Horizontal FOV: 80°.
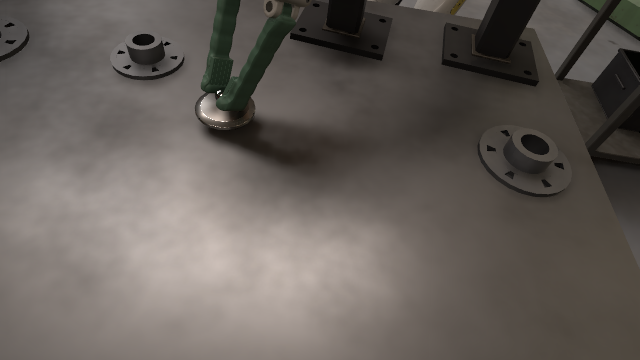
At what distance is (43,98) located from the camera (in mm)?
440

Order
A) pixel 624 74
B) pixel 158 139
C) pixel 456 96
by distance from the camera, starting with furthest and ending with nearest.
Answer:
pixel 624 74, pixel 456 96, pixel 158 139

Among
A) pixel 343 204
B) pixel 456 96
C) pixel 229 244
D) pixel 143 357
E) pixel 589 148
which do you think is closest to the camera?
pixel 143 357

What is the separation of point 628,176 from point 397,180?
1.875 m

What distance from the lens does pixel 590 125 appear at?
163.0cm

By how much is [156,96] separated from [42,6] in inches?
10.50

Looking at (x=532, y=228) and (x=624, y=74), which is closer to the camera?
(x=532, y=228)

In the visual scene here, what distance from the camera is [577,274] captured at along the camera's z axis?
373 mm

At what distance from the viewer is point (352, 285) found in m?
0.340

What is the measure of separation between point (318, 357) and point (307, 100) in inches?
12.02

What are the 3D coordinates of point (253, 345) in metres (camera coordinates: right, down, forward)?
(-0.052, 0.129, 0.300)

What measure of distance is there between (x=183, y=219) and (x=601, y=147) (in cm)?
174.0

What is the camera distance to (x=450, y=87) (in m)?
0.540

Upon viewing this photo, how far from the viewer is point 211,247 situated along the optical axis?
1.142 feet

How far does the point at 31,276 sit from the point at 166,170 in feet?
0.471

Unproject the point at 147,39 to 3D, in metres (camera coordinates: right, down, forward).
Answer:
(-0.223, -0.182, 0.498)

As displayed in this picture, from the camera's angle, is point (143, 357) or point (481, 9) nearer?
point (143, 357)

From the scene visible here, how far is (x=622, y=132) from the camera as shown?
162.4cm

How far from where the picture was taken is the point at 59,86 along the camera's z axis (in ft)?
1.493

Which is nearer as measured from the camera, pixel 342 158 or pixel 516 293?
pixel 516 293

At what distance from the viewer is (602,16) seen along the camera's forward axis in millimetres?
1572

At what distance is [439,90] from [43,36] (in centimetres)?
53.7

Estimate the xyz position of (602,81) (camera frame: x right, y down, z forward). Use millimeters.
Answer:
(1282, -447, 1744)
